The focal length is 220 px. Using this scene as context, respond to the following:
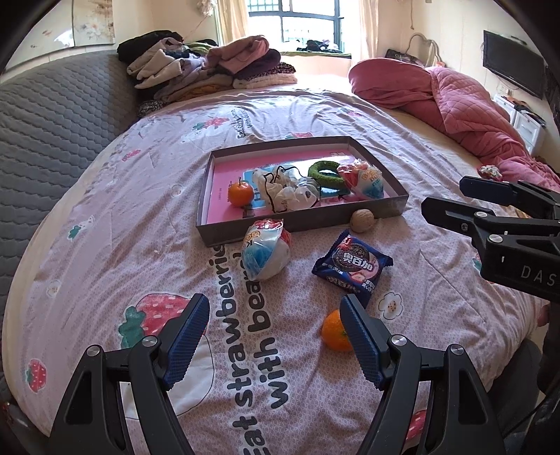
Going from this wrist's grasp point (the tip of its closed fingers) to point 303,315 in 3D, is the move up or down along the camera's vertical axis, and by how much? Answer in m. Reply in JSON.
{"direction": "down", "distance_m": 0.039}

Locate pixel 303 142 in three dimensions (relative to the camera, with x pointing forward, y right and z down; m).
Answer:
(0.419, 0.056, -0.204)

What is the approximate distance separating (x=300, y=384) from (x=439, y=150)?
2.255ft

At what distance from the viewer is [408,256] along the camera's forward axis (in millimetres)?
240

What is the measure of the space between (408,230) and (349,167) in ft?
0.413

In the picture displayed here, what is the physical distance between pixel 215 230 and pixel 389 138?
0.517 metres

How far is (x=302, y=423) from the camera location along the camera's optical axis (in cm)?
13.3

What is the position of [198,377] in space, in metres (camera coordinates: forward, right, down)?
(0.164, -0.074, 0.129)

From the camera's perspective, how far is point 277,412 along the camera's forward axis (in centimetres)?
14.1

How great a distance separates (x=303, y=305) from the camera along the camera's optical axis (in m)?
0.209

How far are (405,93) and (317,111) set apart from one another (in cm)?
44.3

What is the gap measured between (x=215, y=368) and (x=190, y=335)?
0.115m

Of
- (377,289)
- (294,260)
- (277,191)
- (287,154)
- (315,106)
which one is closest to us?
(377,289)

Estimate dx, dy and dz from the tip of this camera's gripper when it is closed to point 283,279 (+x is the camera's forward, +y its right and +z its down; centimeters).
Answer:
(9.9, 0.8, 0.7)

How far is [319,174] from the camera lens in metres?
0.322

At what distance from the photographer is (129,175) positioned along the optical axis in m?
0.419

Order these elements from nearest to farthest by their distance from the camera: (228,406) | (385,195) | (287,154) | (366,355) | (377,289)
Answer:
(366,355), (228,406), (377,289), (385,195), (287,154)

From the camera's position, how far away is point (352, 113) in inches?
23.13

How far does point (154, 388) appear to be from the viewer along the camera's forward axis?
49mm

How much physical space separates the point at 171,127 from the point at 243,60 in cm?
69.1

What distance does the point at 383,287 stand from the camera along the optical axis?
21.4 cm

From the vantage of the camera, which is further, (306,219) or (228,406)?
(306,219)

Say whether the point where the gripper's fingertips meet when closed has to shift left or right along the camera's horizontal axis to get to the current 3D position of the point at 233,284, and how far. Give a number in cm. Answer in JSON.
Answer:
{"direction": "left", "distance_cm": 4.7}

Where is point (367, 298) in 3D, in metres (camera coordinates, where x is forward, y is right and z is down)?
(0.195, 0.089, 0.057)

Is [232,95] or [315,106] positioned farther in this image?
[232,95]

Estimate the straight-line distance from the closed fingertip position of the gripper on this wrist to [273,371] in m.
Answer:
0.093

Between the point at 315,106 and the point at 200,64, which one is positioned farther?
the point at 200,64
